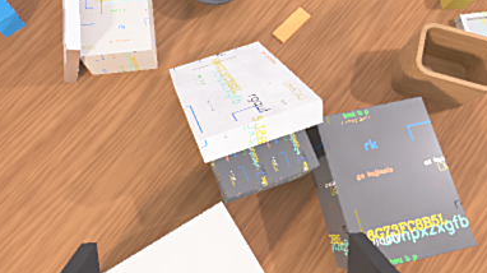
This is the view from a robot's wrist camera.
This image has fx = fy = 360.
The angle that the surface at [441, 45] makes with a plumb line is 0°.
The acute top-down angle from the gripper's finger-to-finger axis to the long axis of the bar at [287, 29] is 44°.
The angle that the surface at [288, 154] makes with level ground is 0°.
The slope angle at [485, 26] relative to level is 1°.
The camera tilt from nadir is 16°.
